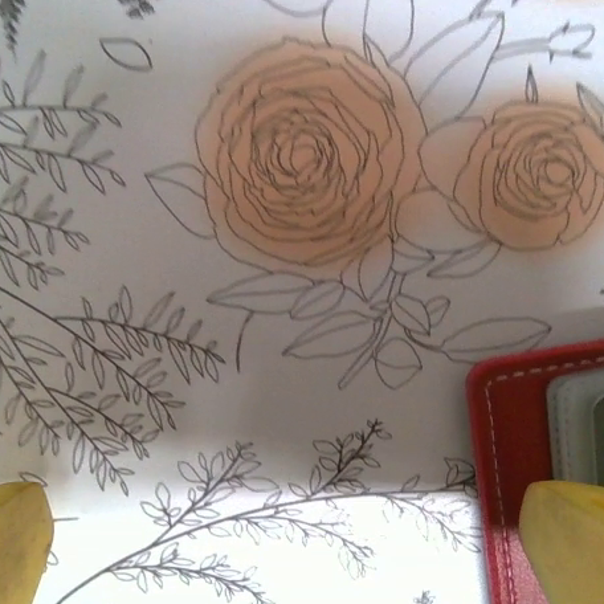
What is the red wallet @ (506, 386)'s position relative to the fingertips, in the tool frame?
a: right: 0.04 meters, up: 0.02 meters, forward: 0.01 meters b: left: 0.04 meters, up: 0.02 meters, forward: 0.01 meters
a

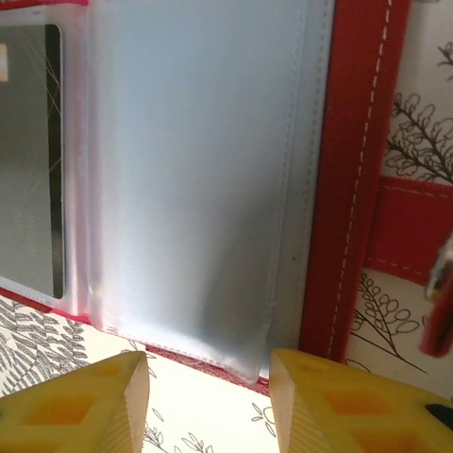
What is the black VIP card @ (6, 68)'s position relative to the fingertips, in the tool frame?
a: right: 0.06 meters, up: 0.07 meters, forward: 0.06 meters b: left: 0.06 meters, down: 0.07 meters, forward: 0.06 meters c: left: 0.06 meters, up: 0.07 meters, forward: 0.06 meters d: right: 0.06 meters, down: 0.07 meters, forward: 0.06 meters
c

